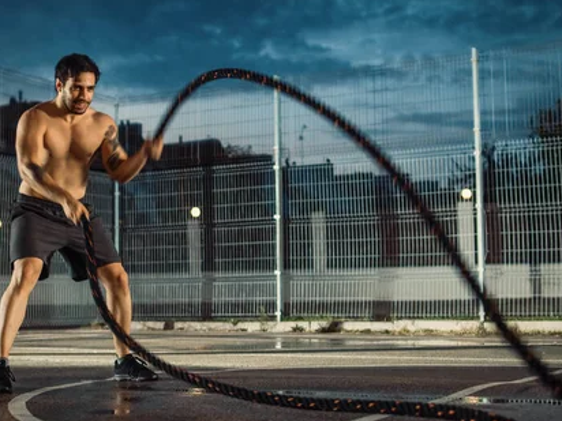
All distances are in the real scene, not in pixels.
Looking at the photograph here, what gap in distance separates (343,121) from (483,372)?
345 centimetres

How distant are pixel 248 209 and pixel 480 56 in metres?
4.43

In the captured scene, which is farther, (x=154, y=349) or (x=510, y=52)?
(x=510, y=52)

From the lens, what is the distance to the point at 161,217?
1665 cm

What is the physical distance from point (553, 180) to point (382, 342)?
357 centimetres

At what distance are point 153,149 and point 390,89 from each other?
9491 mm

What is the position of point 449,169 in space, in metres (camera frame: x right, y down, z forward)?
(2.44, -0.59, 14.01)

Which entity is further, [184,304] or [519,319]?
[184,304]

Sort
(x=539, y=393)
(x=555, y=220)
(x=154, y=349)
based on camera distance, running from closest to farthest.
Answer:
(x=539, y=393)
(x=154, y=349)
(x=555, y=220)

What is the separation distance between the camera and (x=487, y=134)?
13767 mm

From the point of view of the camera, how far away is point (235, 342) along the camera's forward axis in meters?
11.9

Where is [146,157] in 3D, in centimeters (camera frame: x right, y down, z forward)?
(-79, -31, 564)

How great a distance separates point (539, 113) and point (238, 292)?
553 cm

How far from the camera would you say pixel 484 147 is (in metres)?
13.8

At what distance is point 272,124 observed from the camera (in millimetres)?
15752

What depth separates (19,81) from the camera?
1597cm

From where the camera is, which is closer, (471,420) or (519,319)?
(471,420)

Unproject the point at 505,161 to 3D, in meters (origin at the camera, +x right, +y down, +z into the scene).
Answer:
(3.17, -0.69, 13.68)

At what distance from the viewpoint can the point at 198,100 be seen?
53.6 ft

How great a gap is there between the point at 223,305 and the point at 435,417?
12.0 m

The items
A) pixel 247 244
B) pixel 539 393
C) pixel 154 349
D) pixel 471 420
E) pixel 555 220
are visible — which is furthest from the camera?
pixel 247 244

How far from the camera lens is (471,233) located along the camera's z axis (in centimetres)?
1375

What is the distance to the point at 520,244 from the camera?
529 inches
